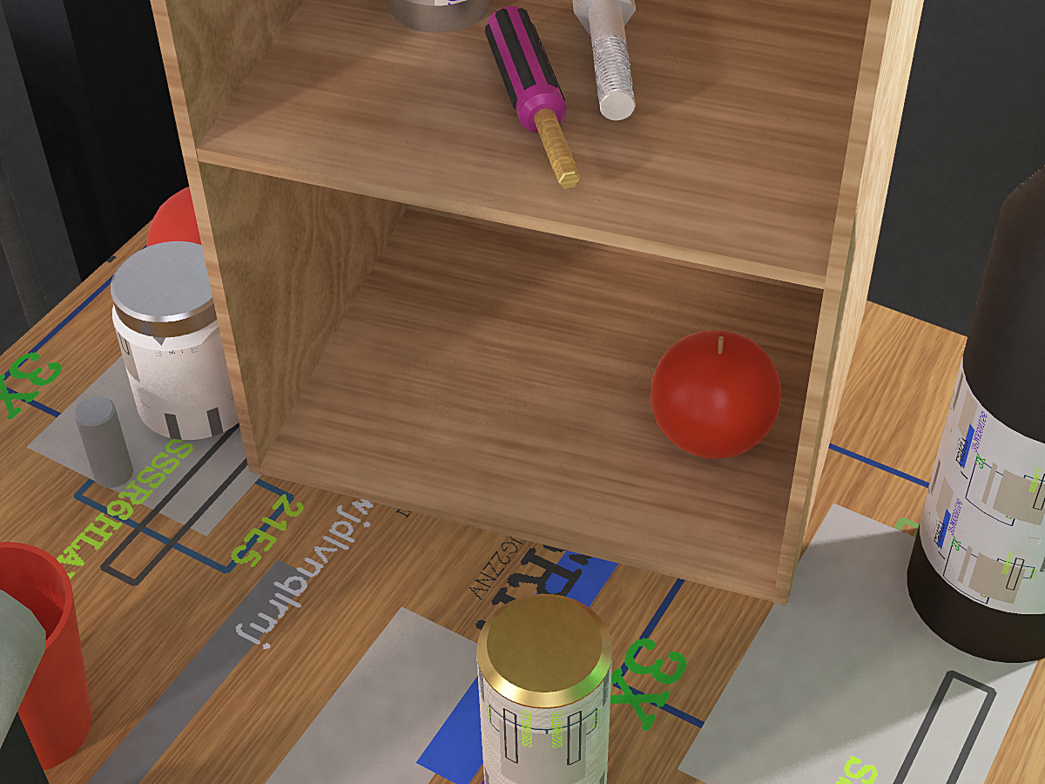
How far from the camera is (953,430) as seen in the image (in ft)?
2.379

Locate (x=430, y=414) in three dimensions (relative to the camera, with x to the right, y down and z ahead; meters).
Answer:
(-0.050, 0.012, 0.894)

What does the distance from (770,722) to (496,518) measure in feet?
0.572

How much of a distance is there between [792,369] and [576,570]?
18.1 cm

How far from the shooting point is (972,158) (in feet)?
7.945

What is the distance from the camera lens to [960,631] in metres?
0.784

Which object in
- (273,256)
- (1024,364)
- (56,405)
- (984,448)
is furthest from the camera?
(56,405)

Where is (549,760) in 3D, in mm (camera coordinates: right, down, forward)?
(11, 146, 651)

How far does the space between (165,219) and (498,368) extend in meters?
0.204

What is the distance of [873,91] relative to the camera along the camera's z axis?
1.920ft

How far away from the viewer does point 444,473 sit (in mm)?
865

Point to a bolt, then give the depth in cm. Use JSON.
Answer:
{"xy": [610, 53], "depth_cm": 72.5}

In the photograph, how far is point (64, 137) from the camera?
1944 millimetres

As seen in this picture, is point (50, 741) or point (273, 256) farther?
point (273, 256)

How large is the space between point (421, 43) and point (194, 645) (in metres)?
0.310

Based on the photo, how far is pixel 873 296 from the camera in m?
2.224

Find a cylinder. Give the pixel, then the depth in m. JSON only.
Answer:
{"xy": [104, 442], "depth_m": 0.843}

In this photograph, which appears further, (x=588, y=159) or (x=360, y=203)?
(x=360, y=203)

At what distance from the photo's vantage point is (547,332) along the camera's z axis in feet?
3.069
